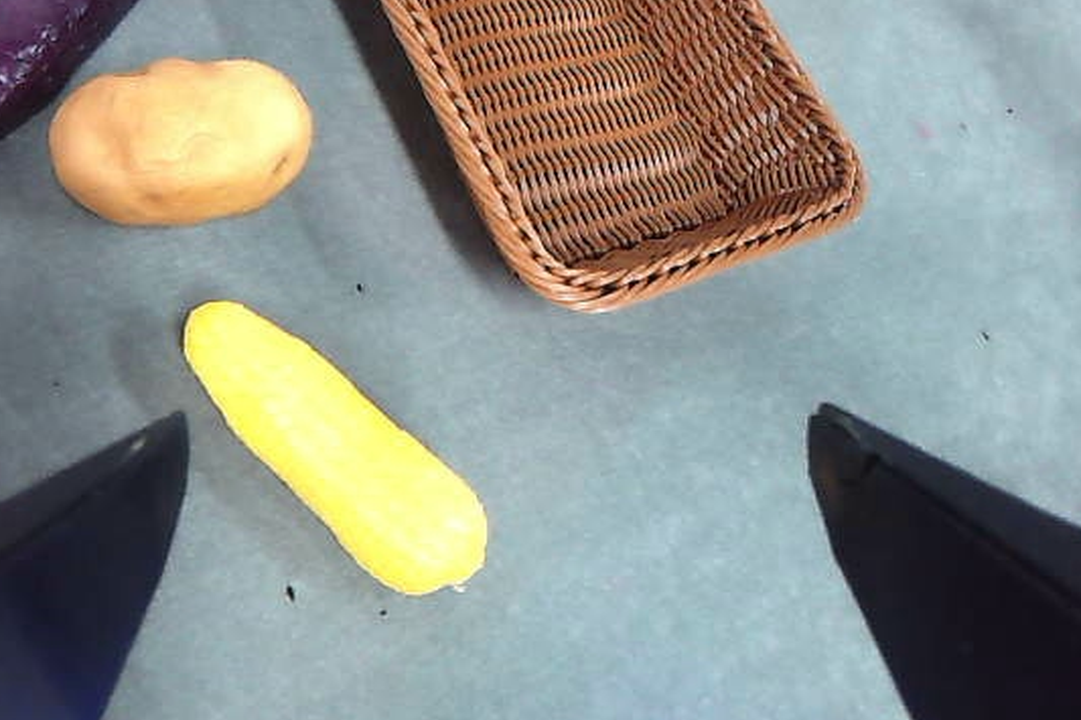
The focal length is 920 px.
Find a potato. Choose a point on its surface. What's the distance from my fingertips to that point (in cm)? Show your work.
Where the fingertips would meet: at (501, 439), depth ≈ 13.3 cm
Potato: at (181, 138), depth ≈ 33.0 cm
Forward = object depth - fingertip depth = 33.0 - 13.3 = 19.7 cm
Right of the fingertips ≈ -11.5 cm
Down from the fingertips ≈ -6.8 cm
Distance = sqrt(forward^2 + right^2 + down^2) = sqrt(19.7^2 + (-11.5)^2 + (-6.8)^2) = 23.8 cm
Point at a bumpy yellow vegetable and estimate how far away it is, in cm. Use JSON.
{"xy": [335, 445], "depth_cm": 31.5}
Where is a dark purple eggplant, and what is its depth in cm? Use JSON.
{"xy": [23, 35], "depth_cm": 35.0}
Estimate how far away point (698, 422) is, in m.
0.423
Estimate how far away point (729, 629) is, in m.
0.382
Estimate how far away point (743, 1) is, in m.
0.466
